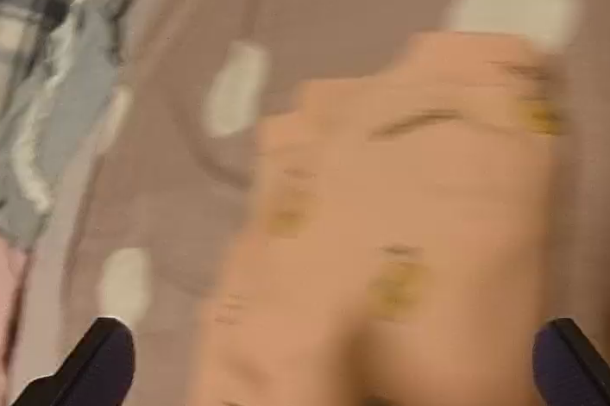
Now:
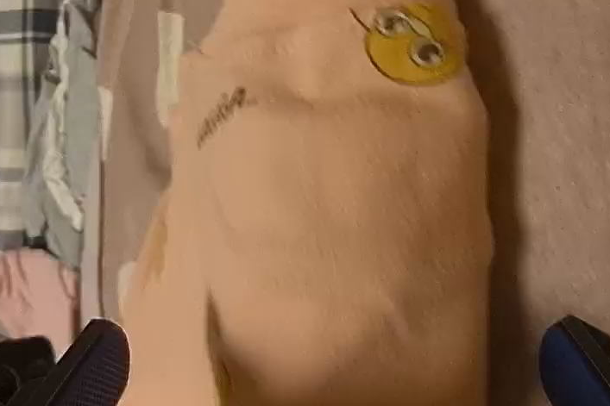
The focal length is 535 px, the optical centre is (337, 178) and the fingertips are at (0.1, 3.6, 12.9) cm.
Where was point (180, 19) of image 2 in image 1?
[262, 53]
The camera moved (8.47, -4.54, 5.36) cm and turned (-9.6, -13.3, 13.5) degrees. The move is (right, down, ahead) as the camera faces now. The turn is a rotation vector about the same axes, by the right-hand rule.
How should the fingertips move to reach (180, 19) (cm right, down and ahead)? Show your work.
Match in image 1: (262, 53)
Lens distortion: noticeable, but triangulation still works here
With the camera's turn undone = (262, 53) rotated by (9.6, 13.3, -13.5) degrees = (346, -36)
Parallax in x = 346 − 180 = 166 px
Pixels from centre = 346 − 337 = 9 px
Depth = (focal length × move right − pixels from centre × move ahead) / parallax = (535 × 8.47 − 9 × 5.36) / 166 = (4531.45 − 48.24) / 166 = 4483.21 / 166 = 27.0 cm
Right of the camera ≈ -8.5 cm
Down from the camera ≈ -8.6 cm
From the fingertips = (right, down, depth) − fingertips = (-8.5, -8.6, 27.0) − (0.1, 3.6, 12.9) = (-8.6, -12.2, 14.1) cm
Between the fingers? no
